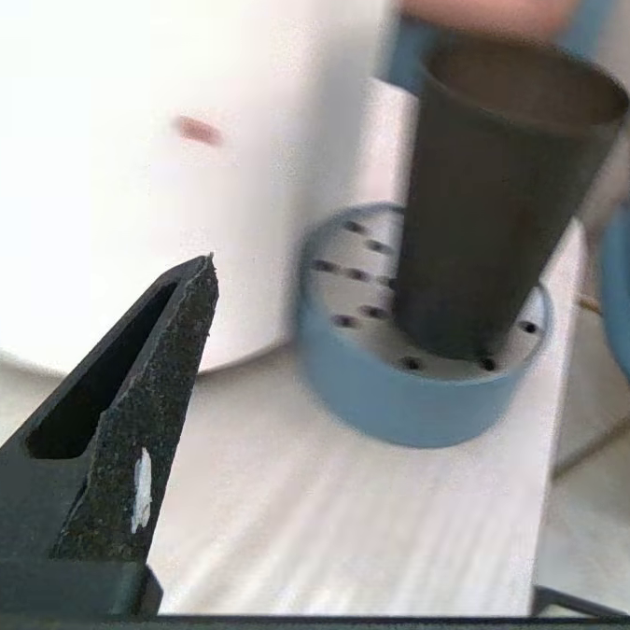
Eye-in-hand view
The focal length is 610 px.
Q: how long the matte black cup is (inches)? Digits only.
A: 5.1
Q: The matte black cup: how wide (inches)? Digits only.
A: 2.4
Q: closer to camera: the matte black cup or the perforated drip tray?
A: matte black cup
